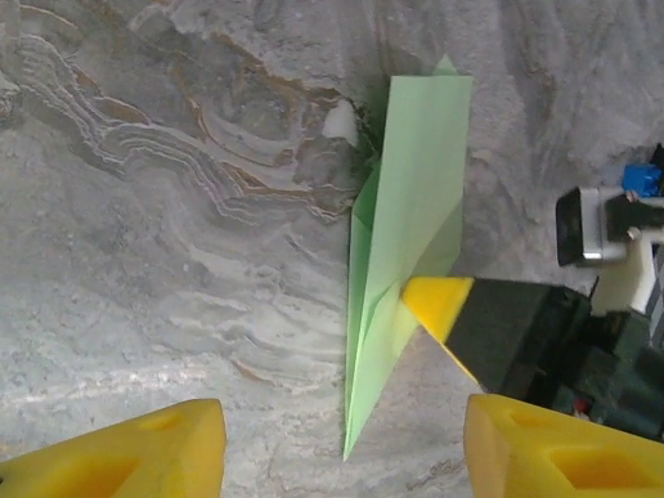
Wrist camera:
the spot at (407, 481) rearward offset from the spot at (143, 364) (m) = 0.15
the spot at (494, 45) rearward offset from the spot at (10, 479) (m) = 0.22
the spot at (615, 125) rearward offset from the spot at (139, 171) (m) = 0.28
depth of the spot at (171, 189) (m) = 0.17
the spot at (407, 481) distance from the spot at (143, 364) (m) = 0.22
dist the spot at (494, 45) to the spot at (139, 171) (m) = 0.22
